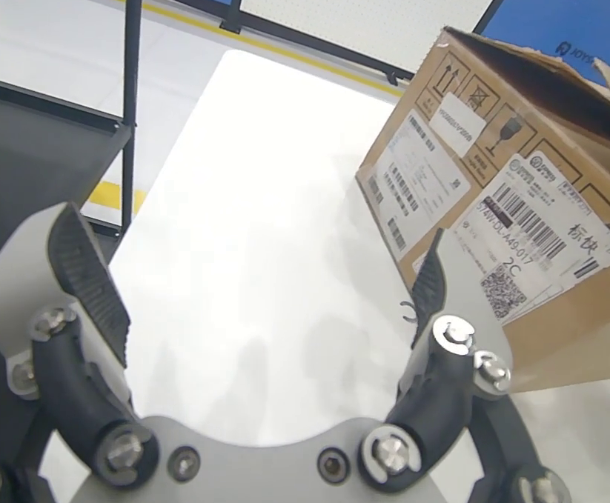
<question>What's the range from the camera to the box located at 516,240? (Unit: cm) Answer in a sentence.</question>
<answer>The depth is 23.0 centimetres.</answer>
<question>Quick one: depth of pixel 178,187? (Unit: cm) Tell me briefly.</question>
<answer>Looks like 28.9 centimetres.</answer>
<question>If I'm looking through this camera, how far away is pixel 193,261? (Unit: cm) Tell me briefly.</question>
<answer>Roughly 25.3 centimetres.</answer>
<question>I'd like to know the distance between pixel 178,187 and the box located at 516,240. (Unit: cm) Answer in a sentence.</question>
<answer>It comes to 24.6 centimetres.</answer>
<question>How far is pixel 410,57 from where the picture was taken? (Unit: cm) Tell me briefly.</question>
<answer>Around 231.8 centimetres.</answer>
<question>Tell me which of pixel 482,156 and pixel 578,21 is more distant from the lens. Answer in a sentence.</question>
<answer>The farther one is pixel 578,21.</answer>
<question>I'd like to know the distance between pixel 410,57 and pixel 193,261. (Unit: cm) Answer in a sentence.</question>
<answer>It comes to 255.8 centimetres.</answer>
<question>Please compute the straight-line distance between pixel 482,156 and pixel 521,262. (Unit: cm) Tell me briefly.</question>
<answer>Somewhere around 7.6 centimetres.</answer>
